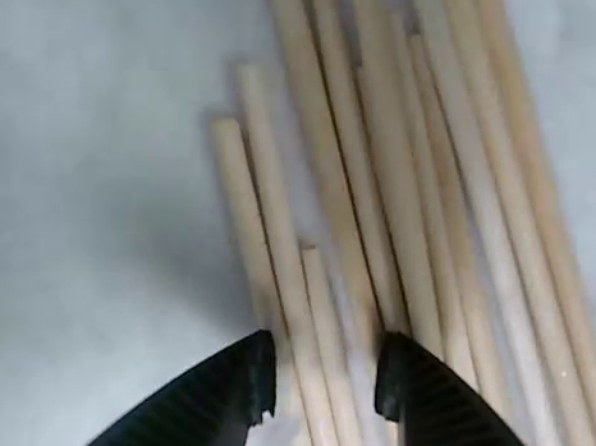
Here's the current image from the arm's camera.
depth to the chopsticks at column 392, row 203 ... 14.4 cm
range to point column 347, row 77 ... 14.3 cm
3D distance between point column 591, row 444 and the chopsticks at column 392, row 203 ... 8.6 cm
